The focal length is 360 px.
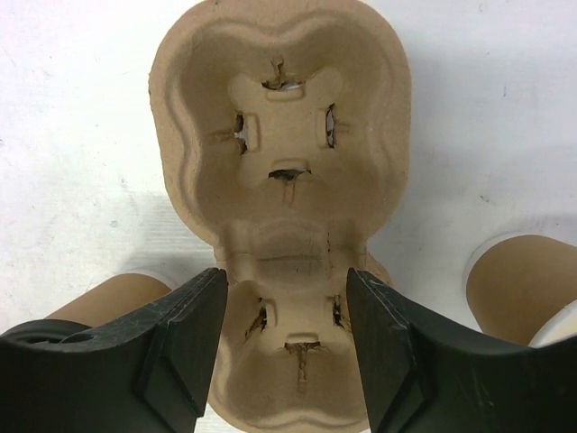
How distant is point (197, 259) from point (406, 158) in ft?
0.496

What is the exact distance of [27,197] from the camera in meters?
0.232

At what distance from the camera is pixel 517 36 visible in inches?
7.34

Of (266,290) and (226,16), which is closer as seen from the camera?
(226,16)

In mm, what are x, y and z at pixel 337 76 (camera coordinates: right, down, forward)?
(25, -68, 174)

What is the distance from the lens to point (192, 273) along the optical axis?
9.47 inches

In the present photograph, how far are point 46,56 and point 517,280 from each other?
0.927ft

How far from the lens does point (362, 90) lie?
0.502 feet

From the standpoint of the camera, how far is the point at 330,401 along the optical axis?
0.642 ft

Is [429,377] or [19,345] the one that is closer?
[19,345]

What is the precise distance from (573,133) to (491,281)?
0.322 feet

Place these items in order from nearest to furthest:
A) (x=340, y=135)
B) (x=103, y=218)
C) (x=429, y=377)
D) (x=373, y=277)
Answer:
1. (x=429, y=377)
2. (x=373, y=277)
3. (x=340, y=135)
4. (x=103, y=218)

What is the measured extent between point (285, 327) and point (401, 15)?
0.190 meters

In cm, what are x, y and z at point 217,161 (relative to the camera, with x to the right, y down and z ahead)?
(-3.2, -2.5, 16.7)

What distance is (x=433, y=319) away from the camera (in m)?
0.086

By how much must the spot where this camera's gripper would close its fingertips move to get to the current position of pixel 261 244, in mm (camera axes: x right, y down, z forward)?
(-8, -6, 14)

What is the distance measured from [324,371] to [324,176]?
0.115 meters

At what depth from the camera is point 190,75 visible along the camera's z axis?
0.148m

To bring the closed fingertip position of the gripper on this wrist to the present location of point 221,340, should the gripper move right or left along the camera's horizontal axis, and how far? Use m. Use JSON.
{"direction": "left", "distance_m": 0.030}

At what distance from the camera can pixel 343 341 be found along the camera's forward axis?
21.9cm

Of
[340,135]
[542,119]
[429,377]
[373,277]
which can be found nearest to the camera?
[429,377]

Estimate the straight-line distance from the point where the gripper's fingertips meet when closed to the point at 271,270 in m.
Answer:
0.019

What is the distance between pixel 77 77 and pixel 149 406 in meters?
0.207

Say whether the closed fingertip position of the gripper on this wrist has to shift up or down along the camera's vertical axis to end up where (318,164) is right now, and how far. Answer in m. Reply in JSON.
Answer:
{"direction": "up", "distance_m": 0.046}

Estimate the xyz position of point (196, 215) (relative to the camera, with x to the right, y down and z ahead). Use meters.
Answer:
(-0.040, 0.000, 0.160)

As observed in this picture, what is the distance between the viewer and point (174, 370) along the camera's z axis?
0.084 metres

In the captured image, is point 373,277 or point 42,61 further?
point 42,61
